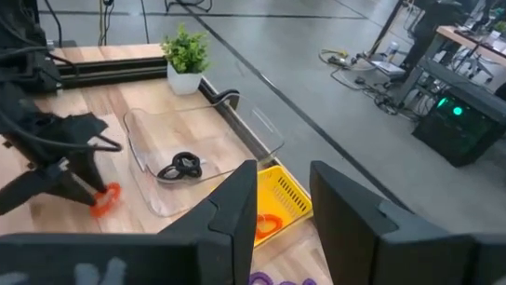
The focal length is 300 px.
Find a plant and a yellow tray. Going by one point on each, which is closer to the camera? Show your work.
Plant: pixel (184, 47), depth ≈ 67.1 cm
Yellow tray: pixel (284, 200), depth ≈ 56.5 cm
Depths: 56.5 < 67.1
Closer to the camera: yellow tray
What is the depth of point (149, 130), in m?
0.631
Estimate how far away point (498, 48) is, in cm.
231.7
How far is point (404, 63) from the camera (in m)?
3.552
